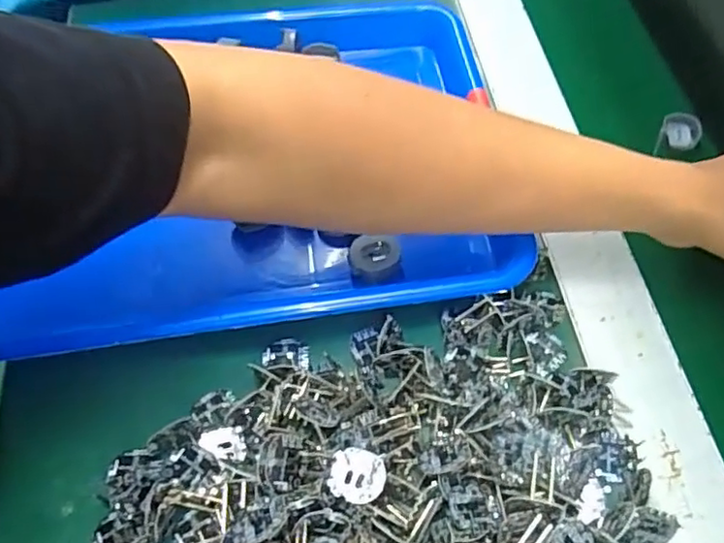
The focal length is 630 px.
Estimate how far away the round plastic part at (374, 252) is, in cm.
35.6
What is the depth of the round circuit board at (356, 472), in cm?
28.2
